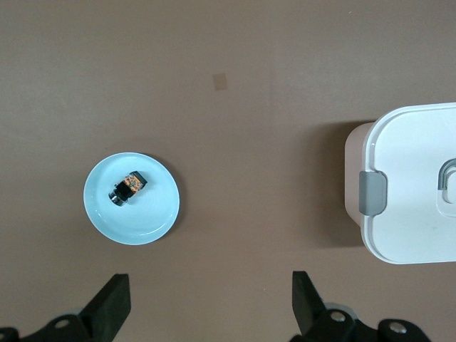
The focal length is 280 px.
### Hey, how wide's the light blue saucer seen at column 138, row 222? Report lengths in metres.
0.187

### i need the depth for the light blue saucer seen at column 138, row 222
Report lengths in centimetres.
55.9

